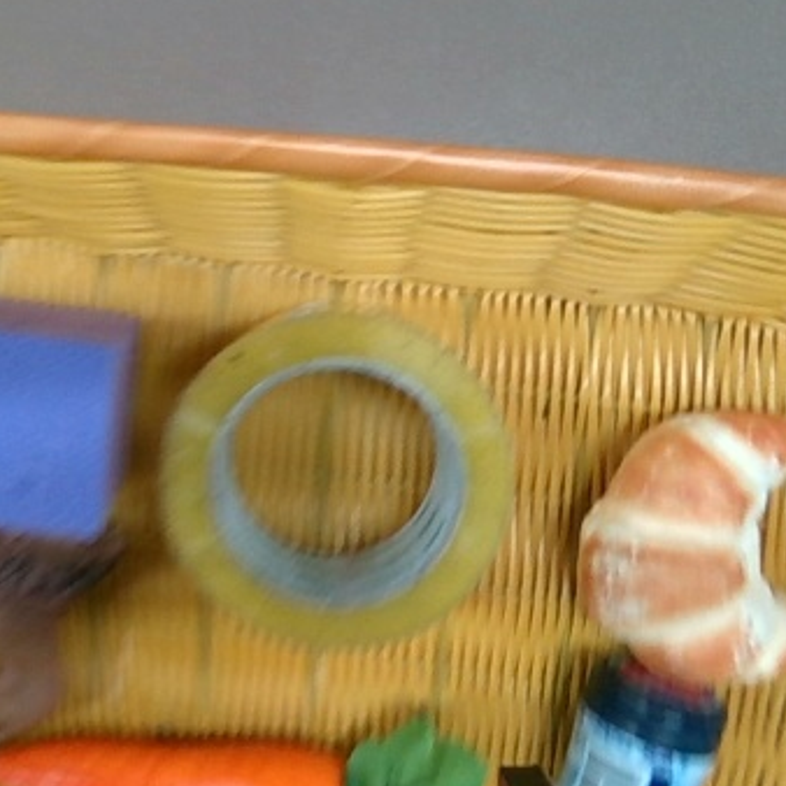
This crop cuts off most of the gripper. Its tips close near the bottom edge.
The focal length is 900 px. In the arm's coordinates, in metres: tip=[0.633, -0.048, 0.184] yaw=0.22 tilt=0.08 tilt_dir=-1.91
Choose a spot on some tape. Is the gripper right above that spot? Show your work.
Tape: at (338, 477)
Going straight down, the gripper lands at: (283, 524)
Gap right in the image ≈ 0.021 m
Gap up in the image ≈ 0.018 m
Image right, in the arm's axes = (cos(yaw), sin(yaw)) = (cos(0.22), sin(0.22)) = (0.976, 0.218)
Image up, in the arm's axes = (-sin(yaw), cos(yaw)) = (-0.218, 0.976)
Move = gap right · image right + gap up · image up = 0.021 · (0.976, 0.218) + 0.018 · (-0.218, 0.976) = (0.017, 0.022) m
Goal = tip + move = (0.633, -0.048) + (0.017, 0.022) = (0.650, -0.026) m
Length of the move = √(0.017² + 0.022²) = 0.028 m
Lined up (within 0.02 m)? 0.028 ≥ 0.02, so no
